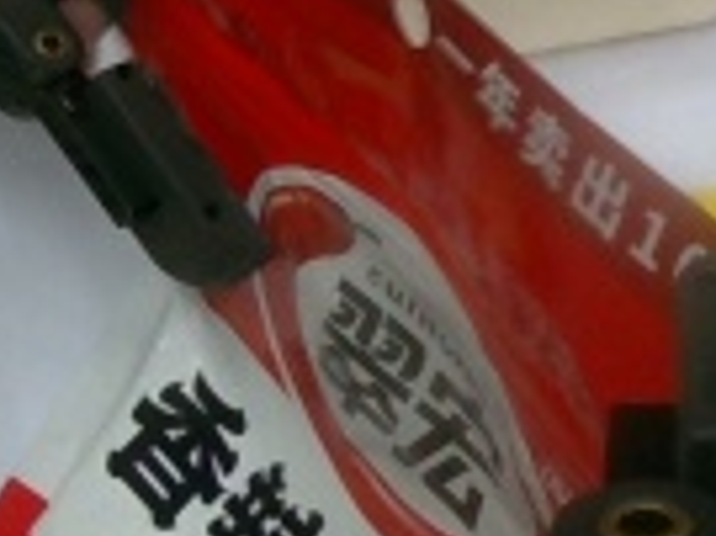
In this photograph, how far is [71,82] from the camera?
20.9 centimetres

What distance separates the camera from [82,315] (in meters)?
0.337

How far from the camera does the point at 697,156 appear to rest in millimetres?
389

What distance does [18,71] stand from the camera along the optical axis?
0.670 ft

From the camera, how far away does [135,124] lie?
0.204 metres

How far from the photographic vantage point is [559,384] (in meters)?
0.145

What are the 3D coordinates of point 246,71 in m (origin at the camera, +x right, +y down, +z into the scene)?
(-0.016, -0.030, 0.190)

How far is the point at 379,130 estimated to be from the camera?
16.6 cm

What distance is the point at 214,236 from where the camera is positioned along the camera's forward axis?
0.668 ft

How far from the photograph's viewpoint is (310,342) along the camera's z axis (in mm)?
205

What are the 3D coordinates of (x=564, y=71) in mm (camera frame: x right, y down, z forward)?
(74, -70, 409)
